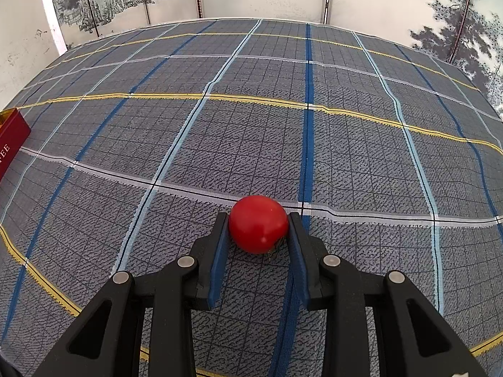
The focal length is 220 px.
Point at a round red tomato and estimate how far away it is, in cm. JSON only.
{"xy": [259, 229], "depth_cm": 10.3}
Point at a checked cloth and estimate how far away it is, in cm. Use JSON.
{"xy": [260, 121], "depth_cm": 18.7}
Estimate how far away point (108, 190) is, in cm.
14.2
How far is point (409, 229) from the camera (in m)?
0.119
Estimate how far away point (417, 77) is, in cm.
27.0
